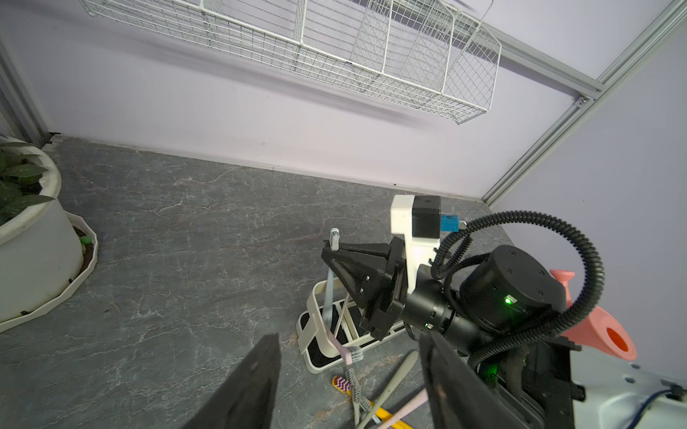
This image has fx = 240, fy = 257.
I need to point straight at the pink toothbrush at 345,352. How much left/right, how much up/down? 0.2cm left / 17.5cm down
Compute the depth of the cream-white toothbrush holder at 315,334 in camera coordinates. 31.4cm
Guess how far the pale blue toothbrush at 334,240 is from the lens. 29.1cm
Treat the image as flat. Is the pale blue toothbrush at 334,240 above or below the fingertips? Above
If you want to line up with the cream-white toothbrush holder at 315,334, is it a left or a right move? Left
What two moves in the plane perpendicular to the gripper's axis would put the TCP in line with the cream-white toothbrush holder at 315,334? 4.0cm left / 18.7cm down
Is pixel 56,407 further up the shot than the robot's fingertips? No
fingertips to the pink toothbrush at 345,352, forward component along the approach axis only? 11.8cm
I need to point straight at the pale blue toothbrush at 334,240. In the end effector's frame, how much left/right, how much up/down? 1.4cm left / 7.2cm down
